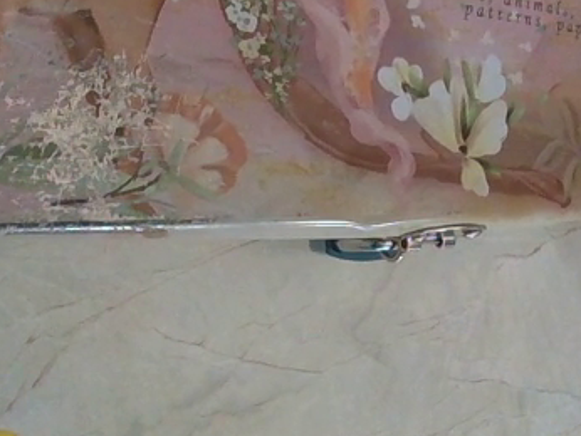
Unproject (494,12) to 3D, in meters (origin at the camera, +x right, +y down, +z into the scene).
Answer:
(0.047, -0.048, 0.151)

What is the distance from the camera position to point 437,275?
9.83 inches

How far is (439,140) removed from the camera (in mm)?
143

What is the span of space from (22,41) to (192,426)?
13.8 centimetres

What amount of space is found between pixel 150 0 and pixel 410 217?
2.62 inches

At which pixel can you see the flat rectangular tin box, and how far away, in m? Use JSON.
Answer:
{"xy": [287, 12], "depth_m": 0.126}

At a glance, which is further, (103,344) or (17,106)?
(103,344)

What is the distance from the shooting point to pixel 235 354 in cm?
21.1

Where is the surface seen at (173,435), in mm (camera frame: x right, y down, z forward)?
(-35, 66, 202)

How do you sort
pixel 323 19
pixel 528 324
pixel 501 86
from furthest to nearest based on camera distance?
pixel 528 324, pixel 501 86, pixel 323 19

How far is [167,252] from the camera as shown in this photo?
202mm

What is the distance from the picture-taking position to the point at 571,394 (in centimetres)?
28.3

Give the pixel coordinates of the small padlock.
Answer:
[363, 249]

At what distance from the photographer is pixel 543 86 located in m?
0.158

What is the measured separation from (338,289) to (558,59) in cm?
10.6

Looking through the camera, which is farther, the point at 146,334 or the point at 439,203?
the point at 146,334

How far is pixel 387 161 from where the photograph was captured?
0.446 feet

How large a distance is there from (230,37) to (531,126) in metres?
0.078

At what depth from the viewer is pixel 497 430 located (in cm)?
26.3
